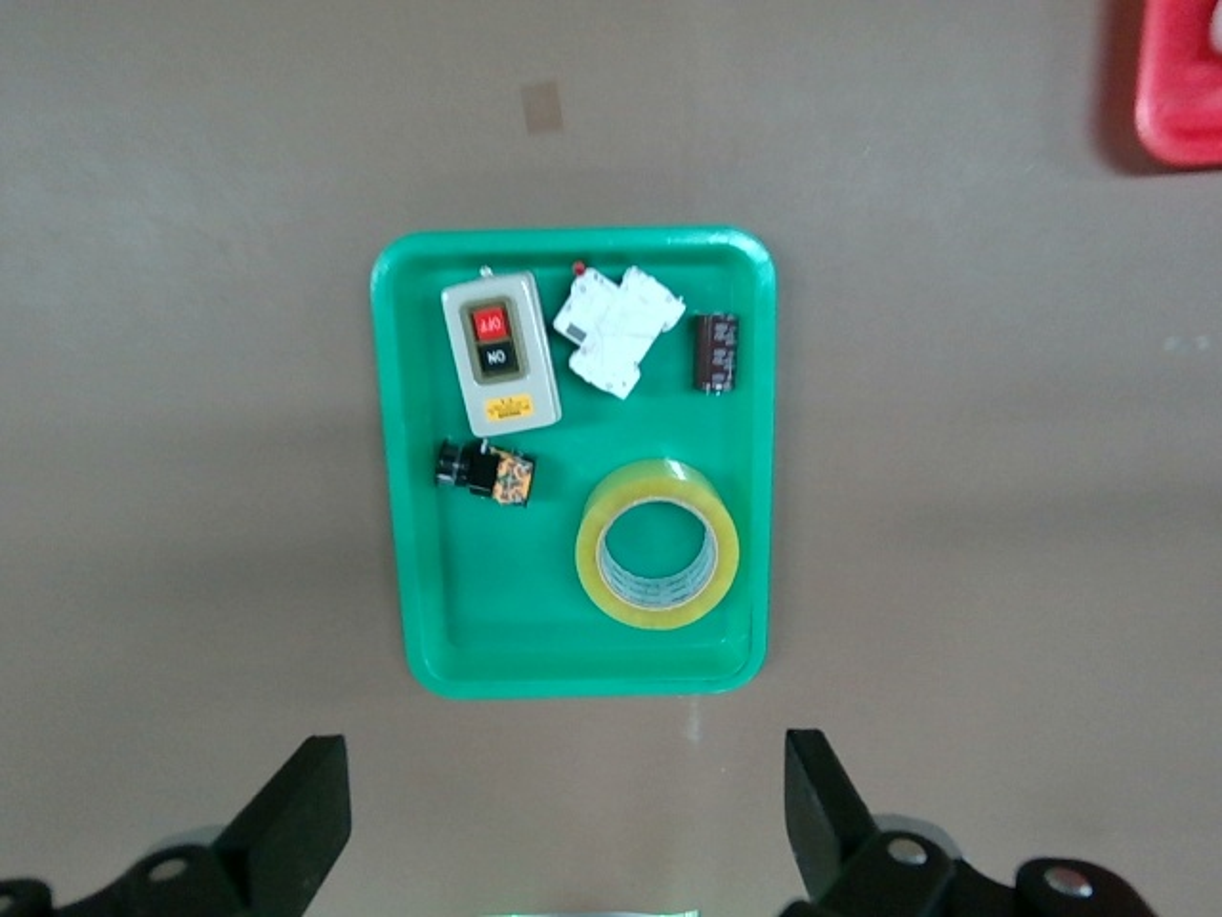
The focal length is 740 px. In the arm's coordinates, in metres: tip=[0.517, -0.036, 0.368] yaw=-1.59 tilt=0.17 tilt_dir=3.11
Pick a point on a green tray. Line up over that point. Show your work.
Green tray: pixel (503, 621)
Going straight down, the gripper lands at: (603, 417)
Error right in the image ≈ -0.080 m
Error up in the image ≈ -0.156 m
Image right, in the arm's axes = (cos(yaw), sin(yaw)) = (cos(-1.59), sin(-1.59)) = (-0.019, -1.000)
Image up, in the arm's axes = (-sin(yaw), cos(yaw)) = (1.000, -0.019)
Move = error right × image right + error up × image up = -0.080 × (-0.019, -1.000) + (-0.156) × (1.000, -0.019) = (-0.154, 0.083) m
Goal = tip + move = (0.517, -0.036) + (-0.154, 0.083) = (0.363, 0.047) m
Length of the move = √((-0.154)² + 0.083²) = 0.175 m
Lined up already (within 0.02 m)? 0.175 ≥ 0.02, so no
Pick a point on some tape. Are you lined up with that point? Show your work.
Tape: pixel (655, 602)
Going straight down, the gripper lands at: (603, 417)
Error right in the image ≈ 0.034 m
Error up in the image ≈ -0.124 m
Image right, in the arm's axes = (cos(yaw), sin(yaw)) = (cos(-1.59), sin(-1.59)) = (-0.019, -1.000)
Image up, in the arm's axes = (-sin(yaw), cos(yaw)) = (1.000, -0.019)
Move = error right × image right + error up × image up = 0.034 × (-0.019, -1.000) + (-0.124) × (1.000, -0.019) = (-0.125, -0.032) m
Goal = tip + move = (0.517, -0.036) + (-0.125, -0.032) = (0.392, -0.068) m
Length of the move = √((-0.125)² + (-0.032)²) = 0.129 m
Lined up (within 0.02 m)? 0.129 ≥ 0.02, so no
